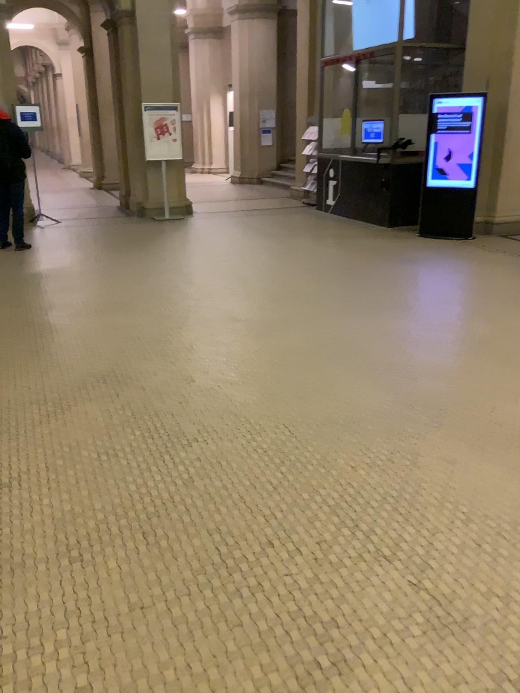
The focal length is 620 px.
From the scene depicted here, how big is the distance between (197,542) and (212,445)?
74cm

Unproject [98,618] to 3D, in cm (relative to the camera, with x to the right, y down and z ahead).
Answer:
(-51, 86, 196)

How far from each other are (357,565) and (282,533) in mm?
323

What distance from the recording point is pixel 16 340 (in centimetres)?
452

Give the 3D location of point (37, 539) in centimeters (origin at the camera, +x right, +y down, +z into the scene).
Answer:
(-85, 73, 234)

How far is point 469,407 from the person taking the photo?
3413 millimetres

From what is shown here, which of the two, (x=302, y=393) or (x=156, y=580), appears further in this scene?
(x=302, y=393)

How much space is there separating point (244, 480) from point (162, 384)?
3.94 feet

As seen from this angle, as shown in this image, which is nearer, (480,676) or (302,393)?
(480,676)

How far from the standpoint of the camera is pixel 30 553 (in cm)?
226

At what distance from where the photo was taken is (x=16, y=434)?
3.15 m

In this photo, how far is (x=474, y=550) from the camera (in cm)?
226

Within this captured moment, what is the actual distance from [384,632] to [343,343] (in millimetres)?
2684

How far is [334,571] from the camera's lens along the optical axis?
2169 millimetres

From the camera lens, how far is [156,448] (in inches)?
118

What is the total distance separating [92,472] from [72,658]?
3.49ft

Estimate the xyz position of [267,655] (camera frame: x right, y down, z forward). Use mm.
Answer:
(22, 913, 1825)

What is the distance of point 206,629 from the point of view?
1.92m

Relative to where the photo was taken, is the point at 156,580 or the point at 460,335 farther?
the point at 460,335

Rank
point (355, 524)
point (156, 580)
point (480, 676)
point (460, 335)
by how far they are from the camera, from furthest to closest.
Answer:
point (460, 335) > point (355, 524) > point (156, 580) > point (480, 676)

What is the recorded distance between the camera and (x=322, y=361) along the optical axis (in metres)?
4.11

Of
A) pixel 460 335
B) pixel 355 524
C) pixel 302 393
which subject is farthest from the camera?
pixel 460 335

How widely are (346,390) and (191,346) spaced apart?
4.10ft
